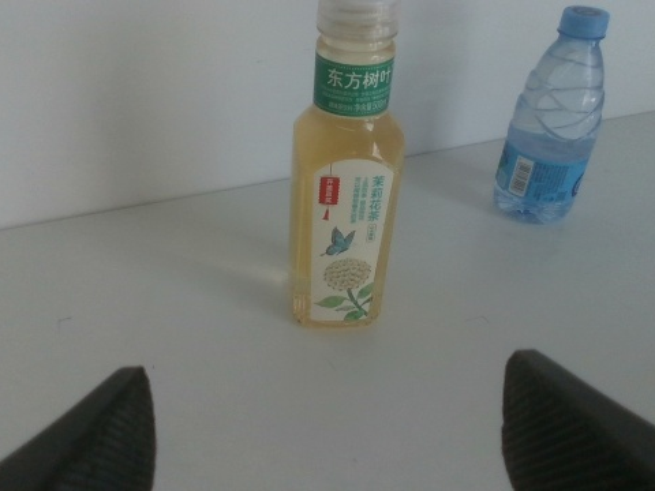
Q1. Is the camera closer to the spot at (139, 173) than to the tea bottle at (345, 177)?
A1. Nope.

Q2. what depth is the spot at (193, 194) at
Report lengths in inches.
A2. 20.7 in.

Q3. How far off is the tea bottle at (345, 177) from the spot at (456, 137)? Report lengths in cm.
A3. 32.0 cm.

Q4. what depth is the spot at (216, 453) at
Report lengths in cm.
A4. 31.6 cm.

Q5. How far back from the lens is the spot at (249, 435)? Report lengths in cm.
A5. 32.5 cm.

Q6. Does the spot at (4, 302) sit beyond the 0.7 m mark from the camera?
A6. Nope.

